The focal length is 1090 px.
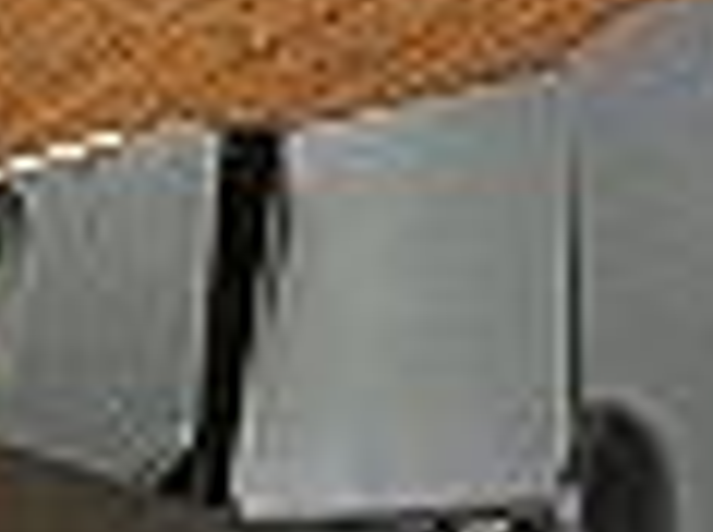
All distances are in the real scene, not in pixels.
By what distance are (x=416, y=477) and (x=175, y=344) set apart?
144mm

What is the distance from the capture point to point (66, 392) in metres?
0.569

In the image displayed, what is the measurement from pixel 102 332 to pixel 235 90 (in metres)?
0.402

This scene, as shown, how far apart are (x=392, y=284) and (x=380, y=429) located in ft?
0.257

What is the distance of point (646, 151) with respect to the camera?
1.536 feet

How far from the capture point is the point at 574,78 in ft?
1.641

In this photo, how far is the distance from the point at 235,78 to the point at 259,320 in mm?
409

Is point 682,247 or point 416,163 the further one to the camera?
point 416,163

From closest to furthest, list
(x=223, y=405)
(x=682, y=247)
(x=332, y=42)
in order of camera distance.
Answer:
(x=682, y=247) → (x=223, y=405) → (x=332, y=42)

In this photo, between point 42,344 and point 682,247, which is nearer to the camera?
point 682,247

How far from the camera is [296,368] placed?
21.57 inches

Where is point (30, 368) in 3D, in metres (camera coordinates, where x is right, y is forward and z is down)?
(-0.171, 0.589, 0.055)

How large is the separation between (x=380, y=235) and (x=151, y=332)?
126 mm

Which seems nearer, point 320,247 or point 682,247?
point 682,247

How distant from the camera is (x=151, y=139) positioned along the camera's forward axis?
0.615 meters

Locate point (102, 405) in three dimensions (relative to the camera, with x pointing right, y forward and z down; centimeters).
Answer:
(-12.6, 55.5, 7.1)

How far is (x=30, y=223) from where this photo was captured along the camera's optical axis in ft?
2.075

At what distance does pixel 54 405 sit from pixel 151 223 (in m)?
0.107

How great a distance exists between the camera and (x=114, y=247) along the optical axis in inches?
23.45

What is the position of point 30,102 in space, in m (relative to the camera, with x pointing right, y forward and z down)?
(-0.296, 1.047, -0.147)

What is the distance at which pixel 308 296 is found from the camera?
566 millimetres

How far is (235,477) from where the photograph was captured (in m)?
0.528

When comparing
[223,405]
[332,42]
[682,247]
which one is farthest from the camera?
[332,42]
